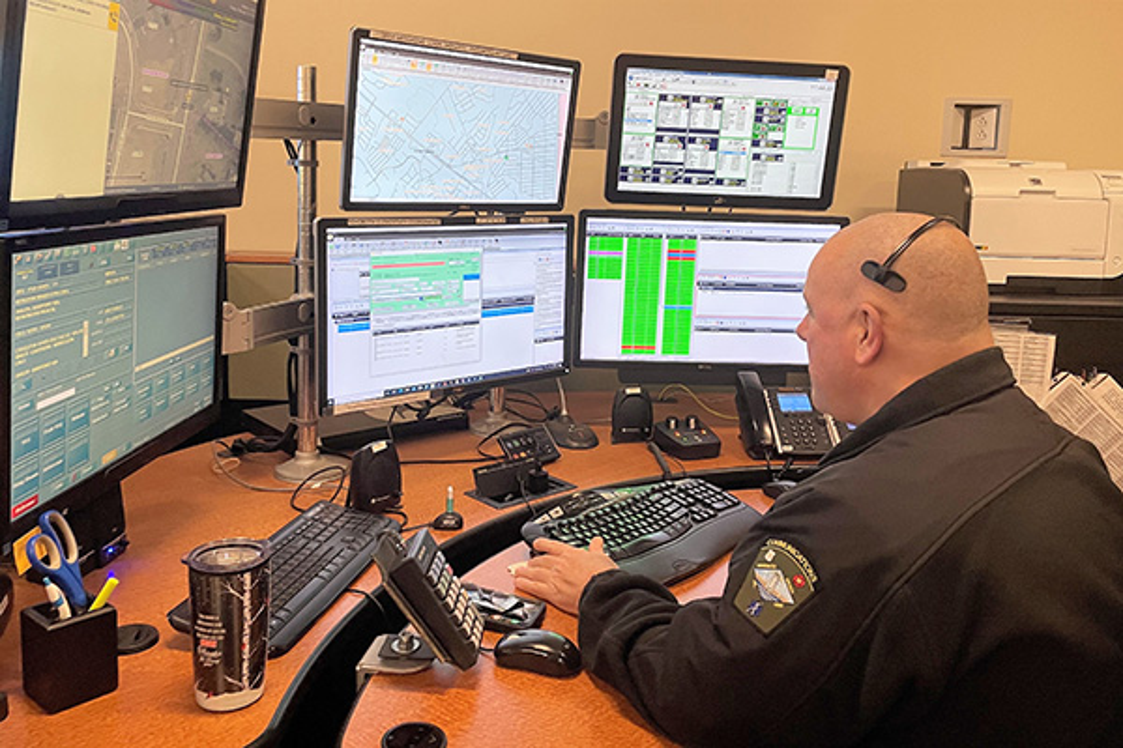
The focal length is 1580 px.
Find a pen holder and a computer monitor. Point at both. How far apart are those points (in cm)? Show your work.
Pen holder: pixel (68, 657), depth ~ 195.0 cm
Computer monitor: pixel (695, 294), depth ~ 303.5 cm
Gap across the image ~ 99.9 cm
Depth gap = 303.5 - 195.0 = 108.5 cm
Straight-line distance = sqrt(gap across the image**2 + depth gap**2) = sqrt(99.9**2 + 108.5**2) = 147.5 cm
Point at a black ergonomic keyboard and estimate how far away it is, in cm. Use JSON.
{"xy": [652, 526], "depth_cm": 244.7}
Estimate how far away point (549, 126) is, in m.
2.963
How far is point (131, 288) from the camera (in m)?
2.226
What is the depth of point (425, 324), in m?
2.748
